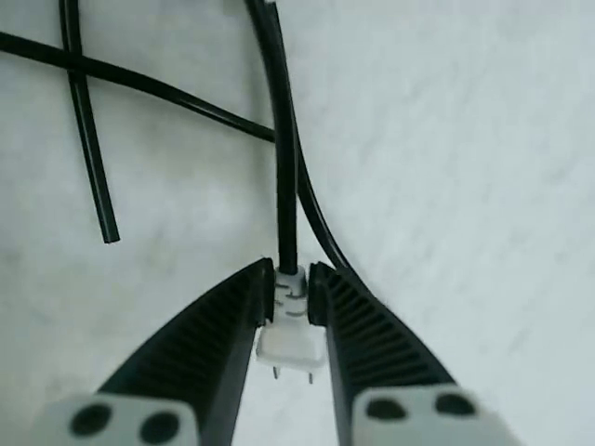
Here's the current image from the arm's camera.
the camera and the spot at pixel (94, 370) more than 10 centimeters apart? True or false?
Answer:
true
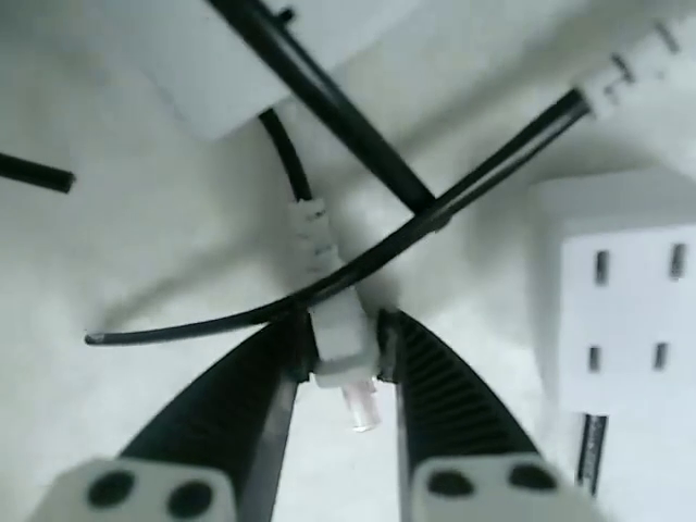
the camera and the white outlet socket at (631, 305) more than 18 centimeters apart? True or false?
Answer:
false
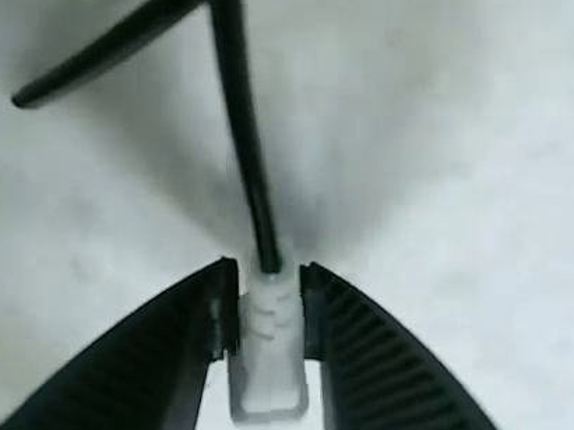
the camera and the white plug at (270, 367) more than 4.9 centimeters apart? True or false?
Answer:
true
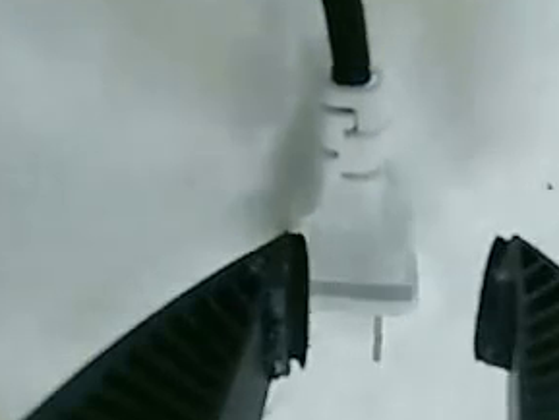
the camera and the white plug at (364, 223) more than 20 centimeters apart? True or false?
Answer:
false
